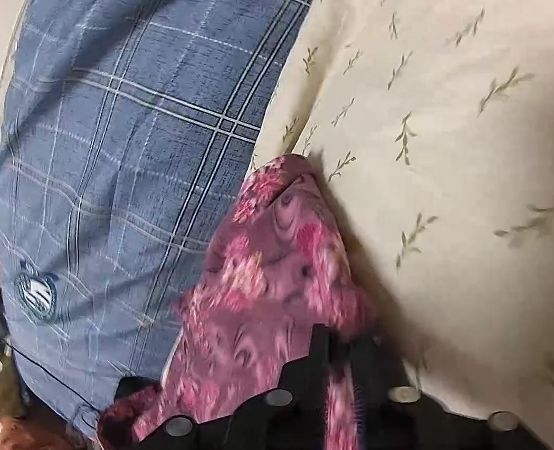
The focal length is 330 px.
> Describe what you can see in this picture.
Your black gripper is at a bunched pinkish-purple floral cloth, with a blue plaid fabric bearing a badge on the left and a cream fabric printed with small leafy sprigs on the right.
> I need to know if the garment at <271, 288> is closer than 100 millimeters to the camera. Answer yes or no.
no
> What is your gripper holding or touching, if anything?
The pinkish-purple floral cloth
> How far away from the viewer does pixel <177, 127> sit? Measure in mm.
327 millimeters
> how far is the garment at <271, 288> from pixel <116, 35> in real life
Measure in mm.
332 millimeters
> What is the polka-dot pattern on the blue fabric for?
The blue fabric doesn't have polka dots; it has a plaid pattern of lighter and darker lines.
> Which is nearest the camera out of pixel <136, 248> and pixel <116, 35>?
pixel <116, 35>
